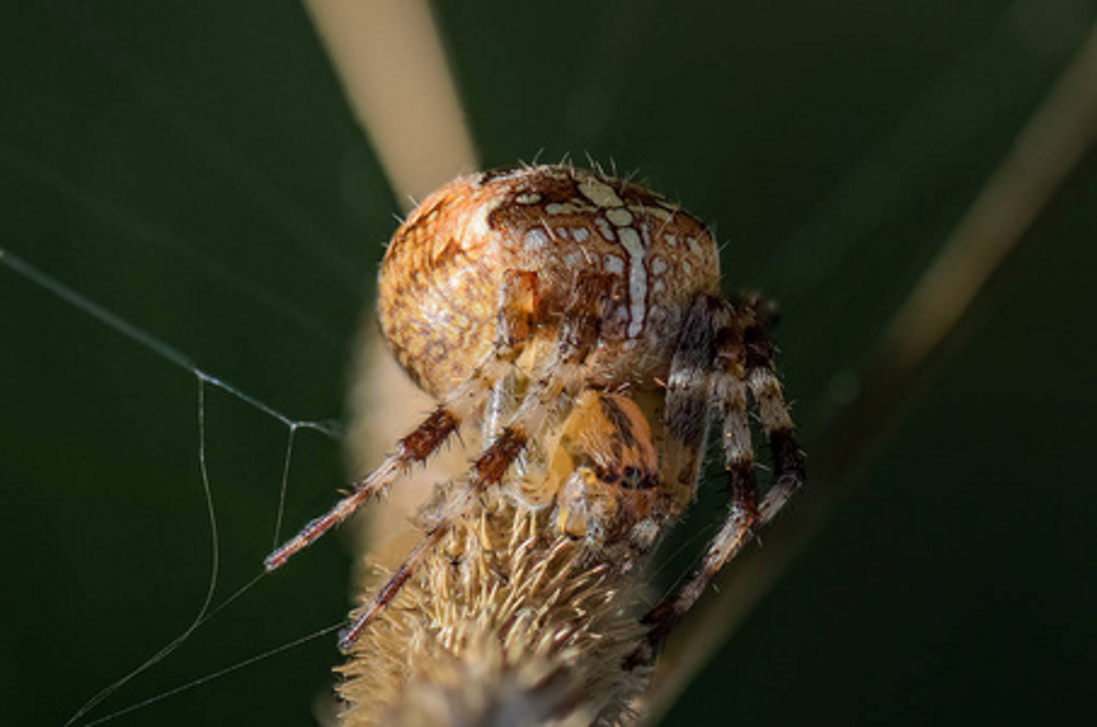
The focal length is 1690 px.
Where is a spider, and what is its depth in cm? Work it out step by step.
Pixel: (577, 369)
Edge pixels: (408, 219), (751, 534)
Size in pixels = √((751 − 408)² + (534 − 219)²) = 466 px
Real size ≈ 1.3 cm
Depth = focal length × real size ÷ size in pixels = 1690 × 1.3 ÷ 466 = 4.7 cm
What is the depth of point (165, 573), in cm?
6.0
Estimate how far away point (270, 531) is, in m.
0.060
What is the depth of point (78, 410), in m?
0.059
